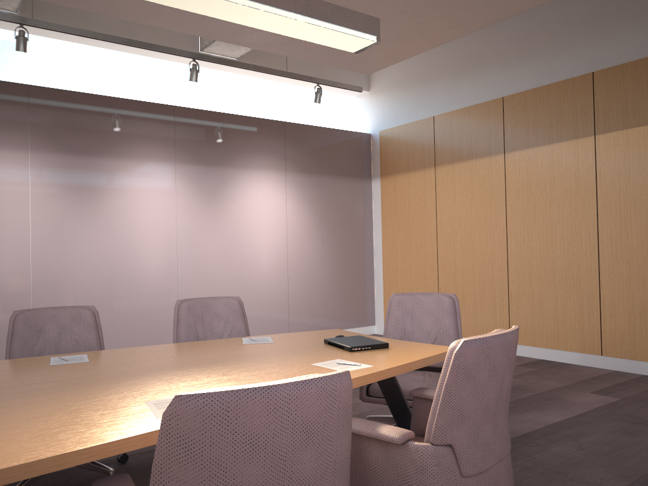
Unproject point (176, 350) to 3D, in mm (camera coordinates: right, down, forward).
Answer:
(-775, 565, 2957)

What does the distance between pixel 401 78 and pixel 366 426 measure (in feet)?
22.2

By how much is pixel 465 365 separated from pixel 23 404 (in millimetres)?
1512

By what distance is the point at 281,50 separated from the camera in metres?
5.12

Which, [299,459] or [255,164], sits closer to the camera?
[299,459]

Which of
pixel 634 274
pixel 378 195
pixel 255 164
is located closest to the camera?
pixel 634 274

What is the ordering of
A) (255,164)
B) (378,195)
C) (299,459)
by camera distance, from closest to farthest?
(299,459) < (255,164) < (378,195)

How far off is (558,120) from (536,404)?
3179 mm

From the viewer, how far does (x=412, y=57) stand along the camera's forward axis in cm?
783

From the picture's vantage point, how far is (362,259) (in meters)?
8.37

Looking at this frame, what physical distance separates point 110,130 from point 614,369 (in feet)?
19.3

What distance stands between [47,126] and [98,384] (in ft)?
14.8

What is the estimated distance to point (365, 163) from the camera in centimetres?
846

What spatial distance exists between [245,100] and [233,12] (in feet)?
16.7

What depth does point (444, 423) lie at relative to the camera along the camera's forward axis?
1.87 metres

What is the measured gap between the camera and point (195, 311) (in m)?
3.80

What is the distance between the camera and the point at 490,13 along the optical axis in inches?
174

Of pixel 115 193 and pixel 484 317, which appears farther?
pixel 484 317

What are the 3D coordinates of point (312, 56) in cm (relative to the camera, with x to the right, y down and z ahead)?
(-11, -176, 529)

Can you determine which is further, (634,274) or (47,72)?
(47,72)

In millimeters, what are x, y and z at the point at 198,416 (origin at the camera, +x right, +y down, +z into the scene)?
(-272, 375, 1217)

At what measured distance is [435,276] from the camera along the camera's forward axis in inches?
296

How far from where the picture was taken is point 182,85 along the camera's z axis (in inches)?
280
